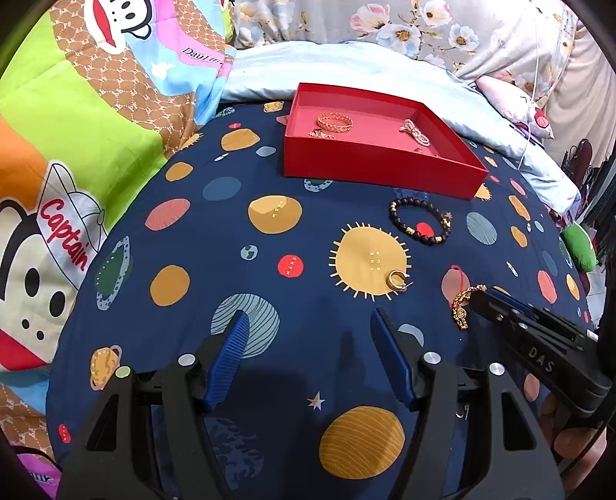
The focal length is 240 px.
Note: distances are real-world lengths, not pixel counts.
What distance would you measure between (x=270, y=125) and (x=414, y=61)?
40.20 inches

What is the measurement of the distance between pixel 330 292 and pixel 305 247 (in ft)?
0.142

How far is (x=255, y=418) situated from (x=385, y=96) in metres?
0.482

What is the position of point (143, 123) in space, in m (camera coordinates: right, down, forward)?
(-0.226, -0.172, 0.231)

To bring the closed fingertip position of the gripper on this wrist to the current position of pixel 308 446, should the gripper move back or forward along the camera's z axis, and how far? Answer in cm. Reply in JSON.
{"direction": "back", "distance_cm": 2.8}

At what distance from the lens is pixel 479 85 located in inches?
29.30

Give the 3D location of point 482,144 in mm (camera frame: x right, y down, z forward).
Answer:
(411, -248, 406)

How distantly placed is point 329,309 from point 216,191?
160 mm

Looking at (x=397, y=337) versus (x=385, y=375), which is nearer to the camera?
(x=397, y=337)

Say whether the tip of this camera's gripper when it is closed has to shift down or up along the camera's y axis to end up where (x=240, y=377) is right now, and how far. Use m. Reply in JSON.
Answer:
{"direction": "down", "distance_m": 0.044}

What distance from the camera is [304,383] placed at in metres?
0.128

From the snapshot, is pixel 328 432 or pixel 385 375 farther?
pixel 385 375

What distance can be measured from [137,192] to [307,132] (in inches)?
9.51

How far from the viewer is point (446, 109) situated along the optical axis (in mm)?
417

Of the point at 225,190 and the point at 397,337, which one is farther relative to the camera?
the point at 225,190

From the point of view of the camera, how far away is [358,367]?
13.6 cm

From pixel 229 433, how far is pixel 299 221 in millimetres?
171

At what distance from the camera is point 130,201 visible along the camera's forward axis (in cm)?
21.2

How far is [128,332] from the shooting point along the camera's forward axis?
5.11 inches

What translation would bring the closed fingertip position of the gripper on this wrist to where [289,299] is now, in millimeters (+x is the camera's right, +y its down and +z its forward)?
(-13, 0, 31)

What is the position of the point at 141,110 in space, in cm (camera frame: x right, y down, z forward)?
(-24.2, -20.2, 23.5)

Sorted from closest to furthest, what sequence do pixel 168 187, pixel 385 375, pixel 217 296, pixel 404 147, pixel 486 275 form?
pixel 385 375 < pixel 217 296 < pixel 486 275 < pixel 168 187 < pixel 404 147

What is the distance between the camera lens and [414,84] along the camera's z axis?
53.7 centimetres

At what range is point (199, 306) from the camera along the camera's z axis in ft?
0.494

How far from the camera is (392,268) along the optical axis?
182 mm

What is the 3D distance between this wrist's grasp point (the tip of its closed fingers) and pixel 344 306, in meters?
0.041

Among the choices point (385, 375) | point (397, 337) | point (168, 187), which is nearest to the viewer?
point (397, 337)
